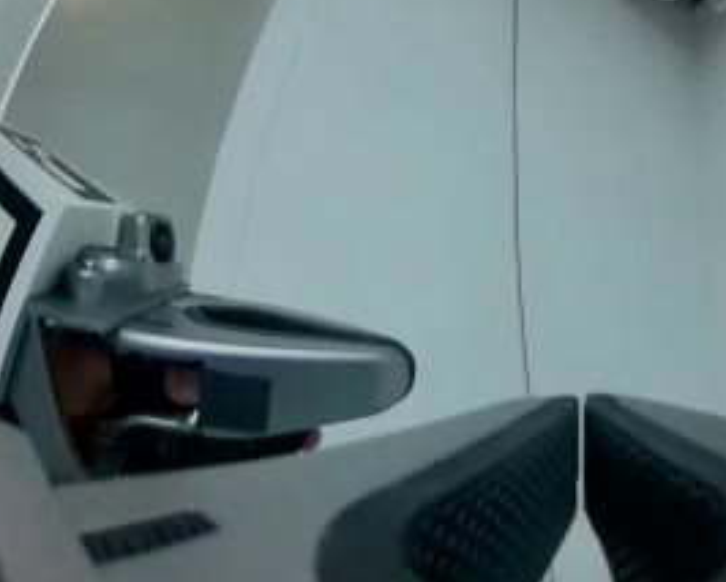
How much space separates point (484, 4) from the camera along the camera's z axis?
41.24 inches

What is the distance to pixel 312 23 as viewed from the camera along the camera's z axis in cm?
101.2

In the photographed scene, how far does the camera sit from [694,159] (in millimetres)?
1141

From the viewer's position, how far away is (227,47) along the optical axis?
107.9cm

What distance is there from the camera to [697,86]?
114.2 cm

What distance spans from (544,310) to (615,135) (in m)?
0.643

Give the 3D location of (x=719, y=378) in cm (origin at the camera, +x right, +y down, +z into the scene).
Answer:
(113.1, 37.5, 105.4)

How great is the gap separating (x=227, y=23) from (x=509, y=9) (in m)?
0.833

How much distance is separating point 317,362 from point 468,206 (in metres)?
0.983

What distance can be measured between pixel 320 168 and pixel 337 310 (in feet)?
1.087

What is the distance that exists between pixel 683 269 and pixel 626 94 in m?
0.681

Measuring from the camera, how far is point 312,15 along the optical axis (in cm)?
101.1

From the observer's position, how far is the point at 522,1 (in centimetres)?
105.7

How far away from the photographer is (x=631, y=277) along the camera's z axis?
3.617 ft

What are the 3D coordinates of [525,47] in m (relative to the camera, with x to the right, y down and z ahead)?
(0.439, -0.744, 1.061)

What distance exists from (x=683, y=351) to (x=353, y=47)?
141.8 cm

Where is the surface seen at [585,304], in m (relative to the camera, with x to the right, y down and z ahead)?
(0.617, 0.062, 1.083)

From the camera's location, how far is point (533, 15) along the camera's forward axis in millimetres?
1062
